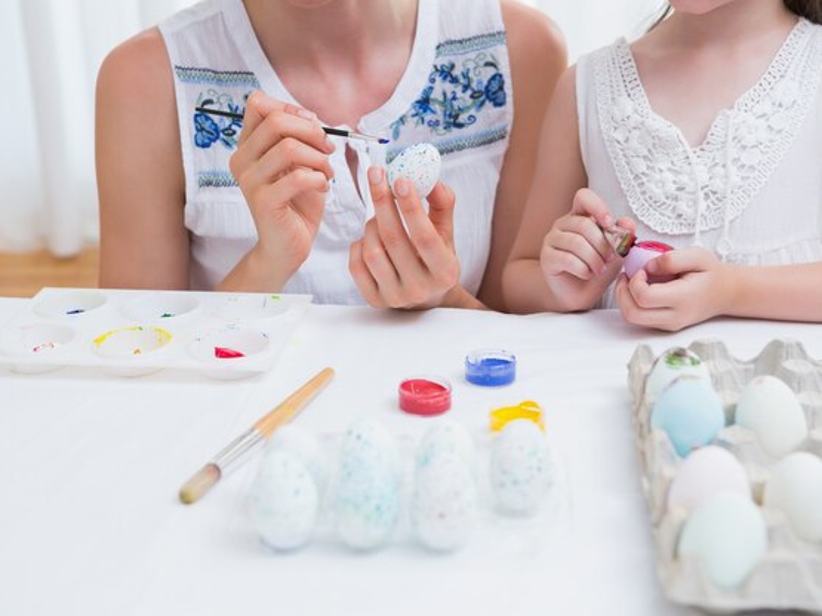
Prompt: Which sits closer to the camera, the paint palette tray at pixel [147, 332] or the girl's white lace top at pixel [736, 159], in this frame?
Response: Closer: the paint palette tray

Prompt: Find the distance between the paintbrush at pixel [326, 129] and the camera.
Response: Close to 1.28 metres.

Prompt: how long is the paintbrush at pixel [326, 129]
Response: Around 0.16 metres long.

